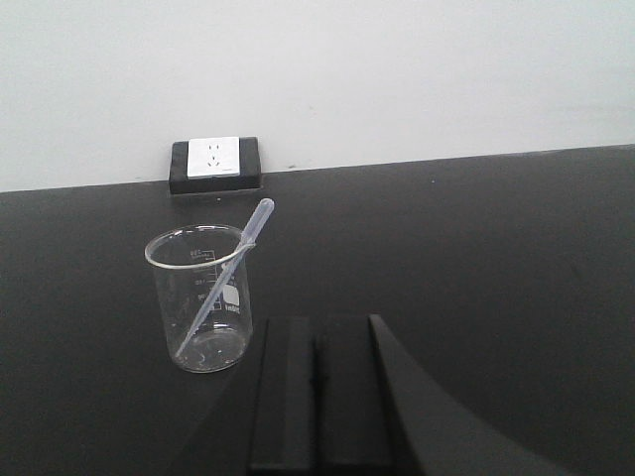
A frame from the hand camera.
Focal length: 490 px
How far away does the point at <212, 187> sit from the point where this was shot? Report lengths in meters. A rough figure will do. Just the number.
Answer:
0.80
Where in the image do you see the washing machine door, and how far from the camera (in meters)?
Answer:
Not visible.
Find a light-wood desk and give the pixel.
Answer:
Can't see any light-wood desk.
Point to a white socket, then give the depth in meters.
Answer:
<214, 162>, 0.82m
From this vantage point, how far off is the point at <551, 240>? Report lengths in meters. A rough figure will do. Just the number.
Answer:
0.56
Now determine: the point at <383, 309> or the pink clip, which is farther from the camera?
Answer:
Pink clip not visible.
